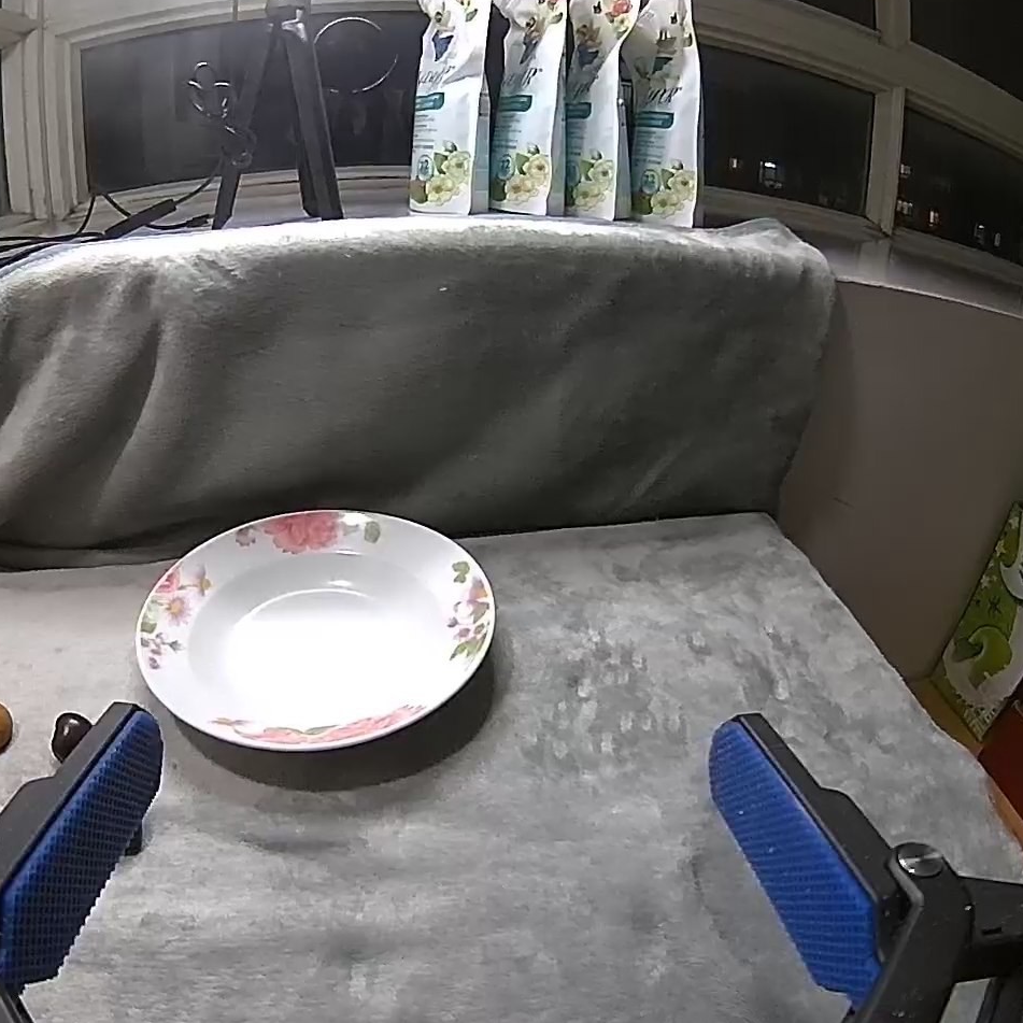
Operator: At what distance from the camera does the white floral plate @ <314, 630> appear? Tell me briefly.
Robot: About 34.9 cm.
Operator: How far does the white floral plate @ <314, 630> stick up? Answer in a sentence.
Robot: It's 2.6 cm tall.
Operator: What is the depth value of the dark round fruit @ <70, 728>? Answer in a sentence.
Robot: The dark round fruit @ <70, 728> sits about 26.6 cm away.
